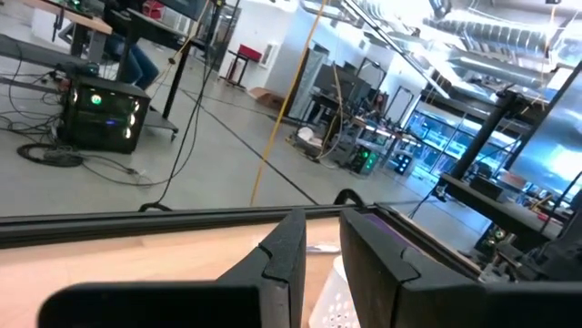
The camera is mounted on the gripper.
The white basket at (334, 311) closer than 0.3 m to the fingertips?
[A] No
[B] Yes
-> B
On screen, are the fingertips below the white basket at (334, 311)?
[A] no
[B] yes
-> A
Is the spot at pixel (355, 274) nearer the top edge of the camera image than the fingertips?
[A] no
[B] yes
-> A
